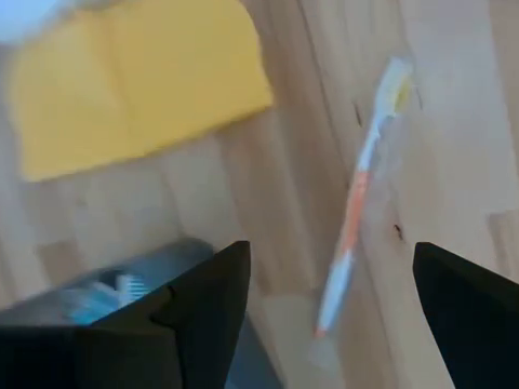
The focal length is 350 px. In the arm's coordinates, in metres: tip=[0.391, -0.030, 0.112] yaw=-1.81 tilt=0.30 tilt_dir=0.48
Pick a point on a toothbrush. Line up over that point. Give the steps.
Toothbrush: pixel (391, 96)
Where the gripper would land: (352, 203)
Gap right in the image ≈ 0.021 m
Gap up in the image ≈ 0.064 m
Image right, in the arm's axes = (cos(yaw), sin(yaw)) = (cos(-1.81), sin(-1.81)) = (-0.237, -0.972)
Image up, in the arm's axes = (-sin(yaw), cos(yaw)) = (0.972, -0.237)
Move = gap right * image right + gap up * image up = 0.021 * (-0.237, -0.972) + 0.064 * (0.972, -0.237) = (0.057, -0.036) m
New position = tip + move = (0.391, -0.030) + (0.057, -0.036) = (0.448, -0.066) m
Distance to move = sqrt(0.057^2 + (-0.036)^2) = 0.067 m
Lined up before moving (within 0.02 m)? 0.067 >= 0.02, so no
